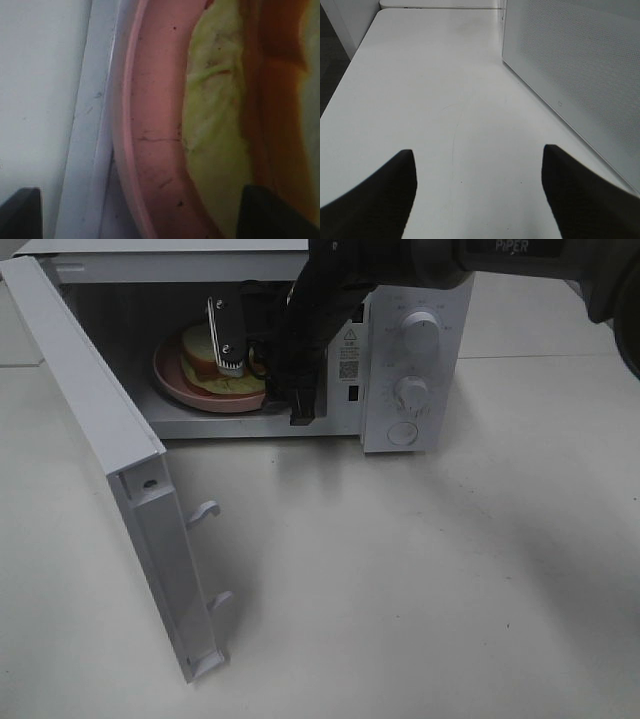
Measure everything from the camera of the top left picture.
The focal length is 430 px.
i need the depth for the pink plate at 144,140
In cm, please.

around 18.0 cm

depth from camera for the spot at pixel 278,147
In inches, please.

around 7.3 in

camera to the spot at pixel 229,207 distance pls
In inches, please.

around 7.8 in

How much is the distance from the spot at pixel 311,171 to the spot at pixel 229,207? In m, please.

around 0.040 m

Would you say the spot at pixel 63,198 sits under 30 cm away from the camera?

yes

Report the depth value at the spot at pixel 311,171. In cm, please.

around 17.9 cm

